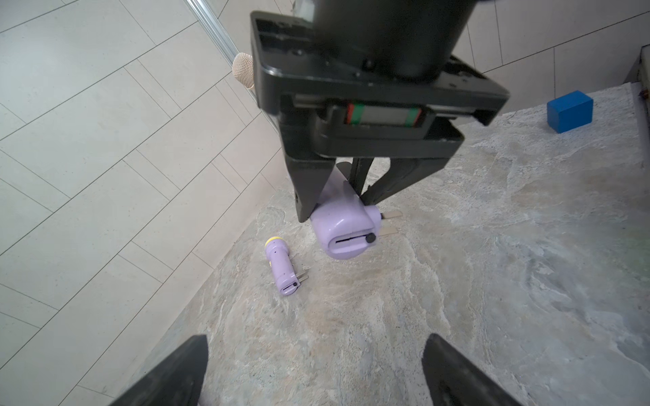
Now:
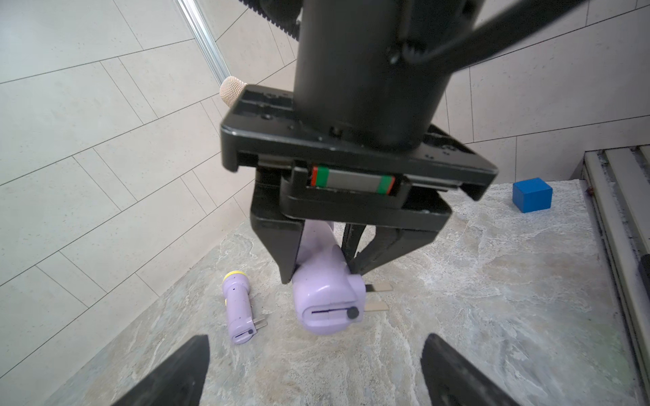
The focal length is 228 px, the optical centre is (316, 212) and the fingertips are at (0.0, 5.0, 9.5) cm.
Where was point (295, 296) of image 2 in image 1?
[319, 231]
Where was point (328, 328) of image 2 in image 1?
[350, 253]
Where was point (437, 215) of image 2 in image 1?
[452, 143]
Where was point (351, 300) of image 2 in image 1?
[369, 228]
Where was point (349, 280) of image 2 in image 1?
[366, 210]
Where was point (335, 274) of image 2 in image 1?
[353, 207]
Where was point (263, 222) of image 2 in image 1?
[300, 164]
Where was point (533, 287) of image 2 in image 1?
[565, 206]
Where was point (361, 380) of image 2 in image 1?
[395, 309]
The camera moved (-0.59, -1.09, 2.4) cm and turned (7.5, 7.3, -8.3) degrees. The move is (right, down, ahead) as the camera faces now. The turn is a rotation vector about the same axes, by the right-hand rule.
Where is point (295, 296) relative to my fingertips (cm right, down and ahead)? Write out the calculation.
In image 1: (319, 231)
Lens distortion: small, but non-square pixels can throw off triangulation
Estimated depth: about 13.0 cm
Right of the camera: about -1.2 cm
Down from the camera: about 4.5 cm
Offset = (right, down, depth) - fingertips = (-1.2, 4.5, 13.0) - (0.0, 5.0, 9.5) = (-1.2, -0.5, 3.5) cm
If I closed now, would that point be between the fingertips? no
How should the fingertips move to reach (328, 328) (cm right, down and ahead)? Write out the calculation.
In image 1: (350, 253)
Lens distortion: small, but non-square pixels can throw off triangulation
Estimated depth: about 12.8 cm
Right of the camera: about 0.7 cm
Down from the camera: about 6.1 cm
Offset = (right, down, depth) - fingertips = (0.7, 6.1, 12.8) - (0.0, 5.0, 9.5) = (0.7, 1.1, 3.3) cm
If I closed now, would that point be between the fingertips? no
